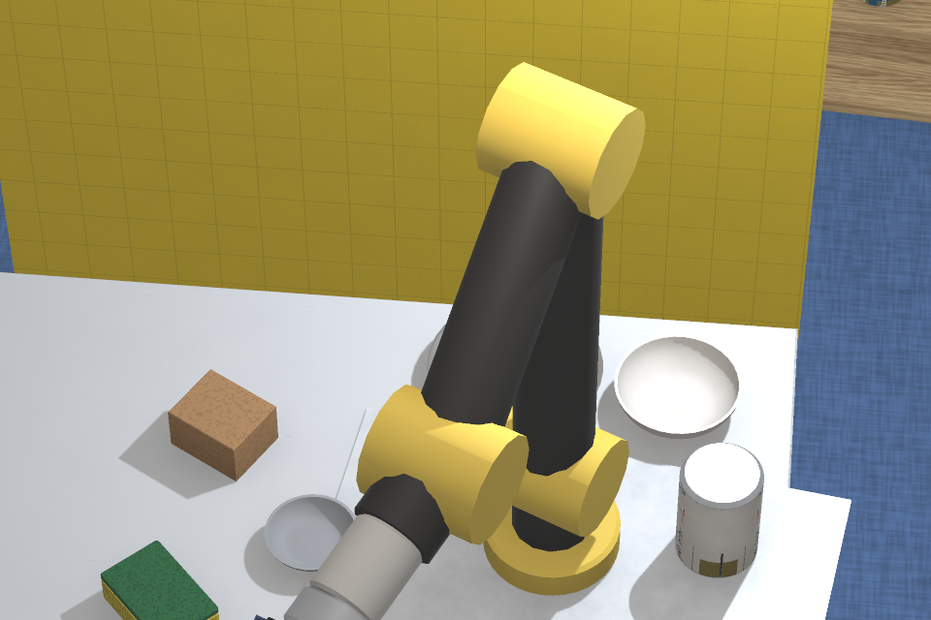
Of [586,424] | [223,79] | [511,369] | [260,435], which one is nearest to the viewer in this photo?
[511,369]

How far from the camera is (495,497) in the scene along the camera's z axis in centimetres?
281.6

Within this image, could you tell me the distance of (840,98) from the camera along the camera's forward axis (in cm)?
472.0

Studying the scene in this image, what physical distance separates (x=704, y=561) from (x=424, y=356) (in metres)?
0.363

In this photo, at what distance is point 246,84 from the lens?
358.0 centimetres

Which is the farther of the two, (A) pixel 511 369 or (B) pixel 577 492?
(B) pixel 577 492

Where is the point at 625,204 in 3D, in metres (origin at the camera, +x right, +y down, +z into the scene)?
(0.160, -0.106, 3.660)

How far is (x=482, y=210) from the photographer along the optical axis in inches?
145.20

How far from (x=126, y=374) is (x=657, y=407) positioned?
497 millimetres

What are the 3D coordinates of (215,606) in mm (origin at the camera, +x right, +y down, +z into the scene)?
(-219, 261, 3193)

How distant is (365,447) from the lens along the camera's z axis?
280.9 cm

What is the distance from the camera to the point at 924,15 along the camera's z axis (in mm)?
4608

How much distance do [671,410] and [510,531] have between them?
0.225m

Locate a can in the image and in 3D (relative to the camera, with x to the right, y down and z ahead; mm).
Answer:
(719, 510), at (221, 174, 3169)

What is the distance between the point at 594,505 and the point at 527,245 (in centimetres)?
41.5

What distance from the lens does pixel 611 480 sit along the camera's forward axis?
3186 mm

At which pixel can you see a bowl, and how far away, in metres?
[678,386], 3.391 metres

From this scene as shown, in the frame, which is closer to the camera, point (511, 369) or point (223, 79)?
point (511, 369)

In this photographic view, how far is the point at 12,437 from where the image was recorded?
336.1cm
